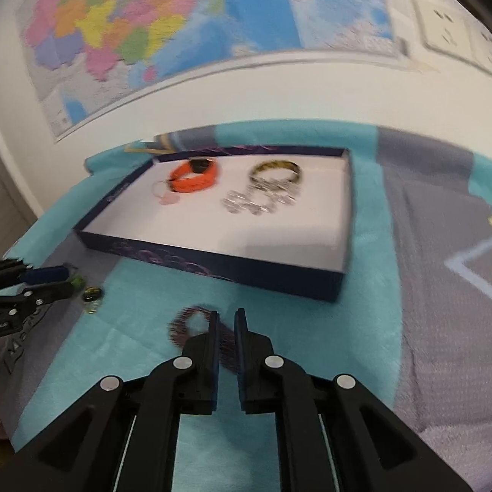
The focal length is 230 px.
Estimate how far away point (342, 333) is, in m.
0.123
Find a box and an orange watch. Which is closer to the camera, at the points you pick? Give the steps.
Box: pixel (294, 250), depth ≈ 17.7 cm
Orange watch: pixel (203, 166), depth ≈ 29.8 cm
Depths: 17.7 < 29.8
Closer: box
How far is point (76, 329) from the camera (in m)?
0.178
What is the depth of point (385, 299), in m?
0.128
